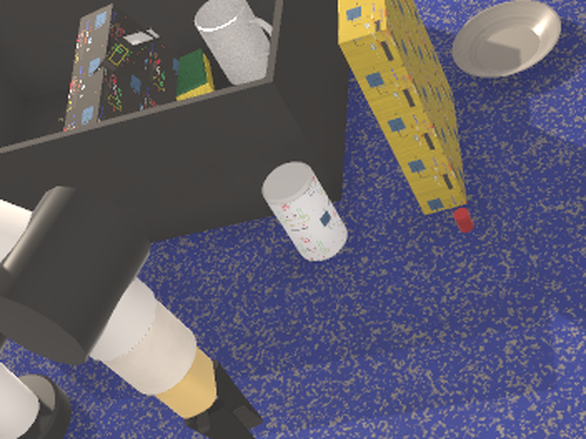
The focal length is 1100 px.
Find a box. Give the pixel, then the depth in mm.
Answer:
(398, 67), 1174 mm

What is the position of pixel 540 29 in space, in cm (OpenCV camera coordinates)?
(33.6, -25.9, 147.0)

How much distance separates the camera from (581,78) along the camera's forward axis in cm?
138.9

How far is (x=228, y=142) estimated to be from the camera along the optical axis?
1.360 m

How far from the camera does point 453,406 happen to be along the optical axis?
3.811 ft

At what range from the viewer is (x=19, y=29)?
1760 mm

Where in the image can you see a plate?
(506, 39)

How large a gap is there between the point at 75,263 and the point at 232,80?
88.4 centimetres

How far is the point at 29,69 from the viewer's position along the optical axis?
5.987ft

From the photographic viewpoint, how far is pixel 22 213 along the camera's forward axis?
866mm

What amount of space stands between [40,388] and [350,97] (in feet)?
1.884

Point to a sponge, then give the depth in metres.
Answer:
[193,75], 1.676 metres

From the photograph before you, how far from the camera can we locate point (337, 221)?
1350mm

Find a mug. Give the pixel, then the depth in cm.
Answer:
(235,39), 159.7 cm

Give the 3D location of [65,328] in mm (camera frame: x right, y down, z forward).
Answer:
(-164, 79, 806)

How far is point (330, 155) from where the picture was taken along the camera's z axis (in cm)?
142.2
